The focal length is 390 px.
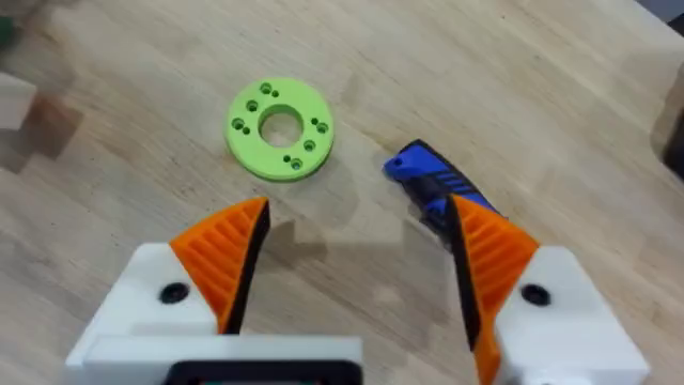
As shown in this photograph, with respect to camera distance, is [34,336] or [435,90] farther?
[435,90]

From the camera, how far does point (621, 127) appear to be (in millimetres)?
403

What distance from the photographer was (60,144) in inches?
12.26

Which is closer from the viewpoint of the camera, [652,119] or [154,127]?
[154,127]

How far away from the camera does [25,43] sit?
0.32 metres

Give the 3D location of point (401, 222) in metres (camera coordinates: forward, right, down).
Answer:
(0.347, 0.048, 0.032)

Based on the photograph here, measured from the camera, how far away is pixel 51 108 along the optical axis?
0.32m

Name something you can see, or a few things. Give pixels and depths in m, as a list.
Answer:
- blue screwdriver (429, 187): 0.318 m

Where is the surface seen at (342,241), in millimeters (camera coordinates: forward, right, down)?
(336, -4, 47)

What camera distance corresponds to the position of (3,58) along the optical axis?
315 millimetres

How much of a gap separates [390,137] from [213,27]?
0.613 feet

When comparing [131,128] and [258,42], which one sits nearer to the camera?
[131,128]

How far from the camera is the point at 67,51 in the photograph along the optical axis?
0.32 meters

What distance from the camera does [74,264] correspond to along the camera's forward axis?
29.9 centimetres

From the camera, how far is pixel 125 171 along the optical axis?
1.037 feet

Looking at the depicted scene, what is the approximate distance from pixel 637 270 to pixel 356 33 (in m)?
0.35

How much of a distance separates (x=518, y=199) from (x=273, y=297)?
24.2 cm

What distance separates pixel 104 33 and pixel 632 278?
531mm
